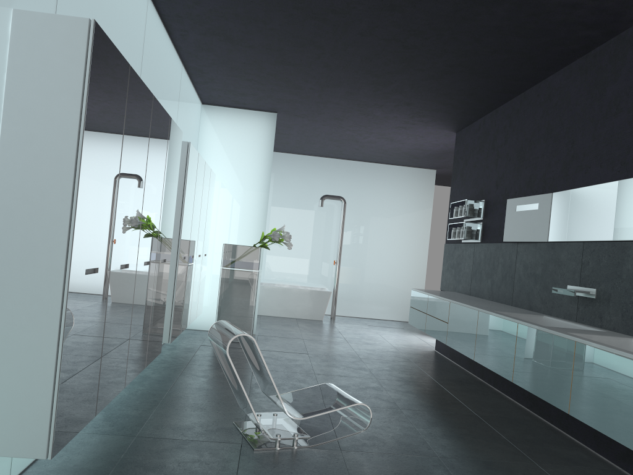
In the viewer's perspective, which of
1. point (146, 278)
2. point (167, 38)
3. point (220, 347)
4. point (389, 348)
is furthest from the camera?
point (389, 348)

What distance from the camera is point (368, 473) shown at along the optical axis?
3.86 m

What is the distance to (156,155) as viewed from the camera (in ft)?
14.4

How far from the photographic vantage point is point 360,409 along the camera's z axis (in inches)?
182

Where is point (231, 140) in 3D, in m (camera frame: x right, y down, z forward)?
(-1.43, -1.83, 9.21)

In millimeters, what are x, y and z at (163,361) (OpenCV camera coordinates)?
(-1863, 1364, 6674)

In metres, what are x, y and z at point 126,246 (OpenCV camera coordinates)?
(-1.30, -0.02, 3.76)

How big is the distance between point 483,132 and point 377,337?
425 cm

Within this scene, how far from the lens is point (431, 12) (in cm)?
498

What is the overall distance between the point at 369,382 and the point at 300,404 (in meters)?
2.29

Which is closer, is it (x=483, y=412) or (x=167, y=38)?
(x=483, y=412)

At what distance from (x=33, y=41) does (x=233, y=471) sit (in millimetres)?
2821

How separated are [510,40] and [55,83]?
4.39m

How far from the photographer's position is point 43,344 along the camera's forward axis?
2730 mm

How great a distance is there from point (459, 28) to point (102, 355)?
4.31 metres

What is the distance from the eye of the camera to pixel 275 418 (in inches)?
182

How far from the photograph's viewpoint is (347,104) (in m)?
8.34

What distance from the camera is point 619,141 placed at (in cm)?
491

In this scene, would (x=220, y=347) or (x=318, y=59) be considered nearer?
(x=220, y=347)

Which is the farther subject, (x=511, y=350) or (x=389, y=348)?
(x=389, y=348)

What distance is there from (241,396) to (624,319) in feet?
10.5

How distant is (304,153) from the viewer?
13.0 metres

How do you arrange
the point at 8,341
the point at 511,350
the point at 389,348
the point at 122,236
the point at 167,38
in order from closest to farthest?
1. the point at 8,341
2. the point at 122,236
3. the point at 511,350
4. the point at 167,38
5. the point at 389,348
